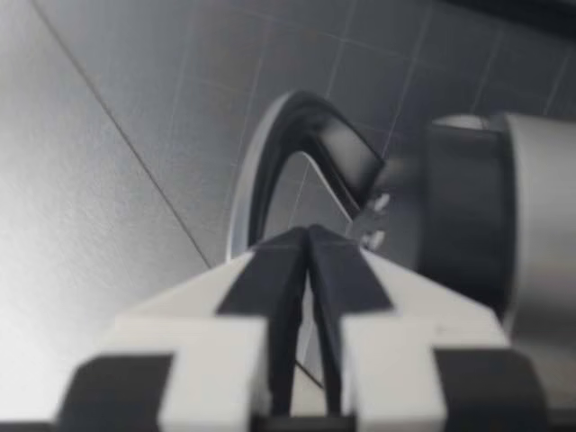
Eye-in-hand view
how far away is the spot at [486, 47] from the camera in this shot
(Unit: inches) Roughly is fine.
Close to 14 inches.

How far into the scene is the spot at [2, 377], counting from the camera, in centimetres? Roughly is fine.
About 49 centimetres from the camera.

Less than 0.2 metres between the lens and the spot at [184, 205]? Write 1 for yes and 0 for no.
0

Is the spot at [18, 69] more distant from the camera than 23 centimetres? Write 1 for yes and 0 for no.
1

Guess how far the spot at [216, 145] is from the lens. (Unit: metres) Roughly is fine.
That's 0.40 metres.

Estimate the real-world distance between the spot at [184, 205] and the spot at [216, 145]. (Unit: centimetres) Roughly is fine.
That's roughly 5 centimetres.

